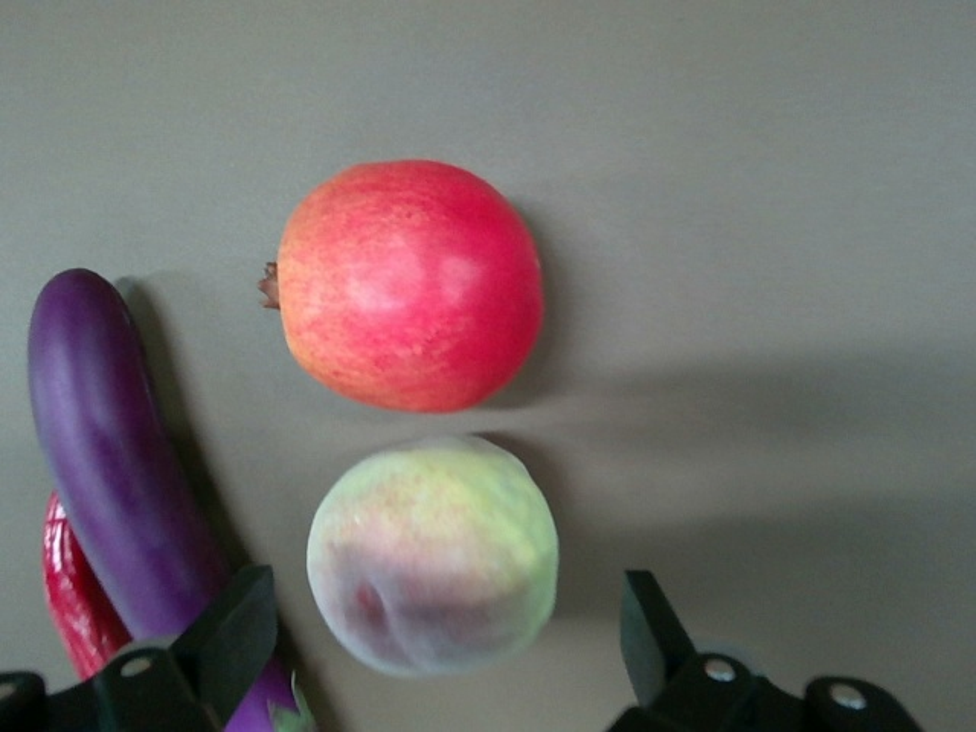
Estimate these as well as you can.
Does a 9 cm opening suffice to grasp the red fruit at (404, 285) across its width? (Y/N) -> Y.
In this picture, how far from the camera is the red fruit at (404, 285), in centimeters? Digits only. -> 14.7
